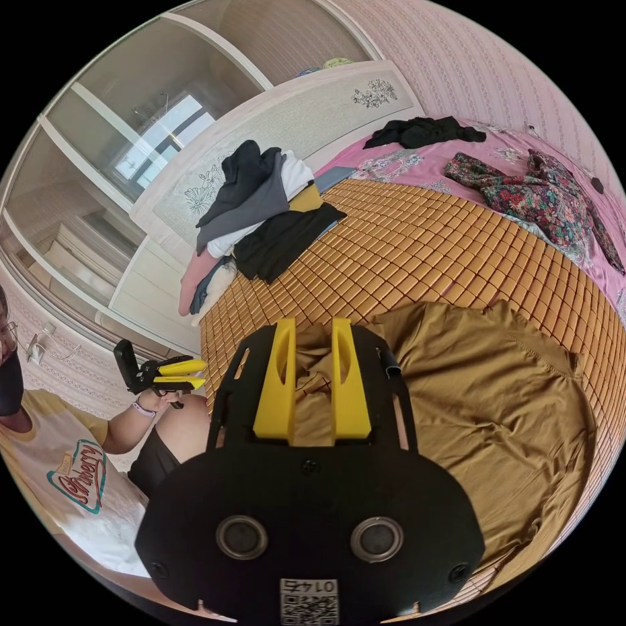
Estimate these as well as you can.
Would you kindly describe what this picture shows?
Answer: A fisheye view shows a black and yellow gripper over a bed with a tan tiled mat, with clothes lying on it and a person sitting at the left holding a similar device.
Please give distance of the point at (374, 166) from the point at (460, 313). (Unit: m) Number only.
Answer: 0.75
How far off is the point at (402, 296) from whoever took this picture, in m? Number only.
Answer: 0.32
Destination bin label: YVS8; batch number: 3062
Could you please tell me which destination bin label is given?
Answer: The destination bin label is YVS8.
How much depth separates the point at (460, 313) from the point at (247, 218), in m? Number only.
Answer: 0.21
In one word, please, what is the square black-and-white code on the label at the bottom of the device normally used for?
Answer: Scanning
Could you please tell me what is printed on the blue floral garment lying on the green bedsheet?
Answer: The sheet under the floral garment is actually pink, not green, and the garment has a multicoloured flower print on a dark background.
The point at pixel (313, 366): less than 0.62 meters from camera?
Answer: yes
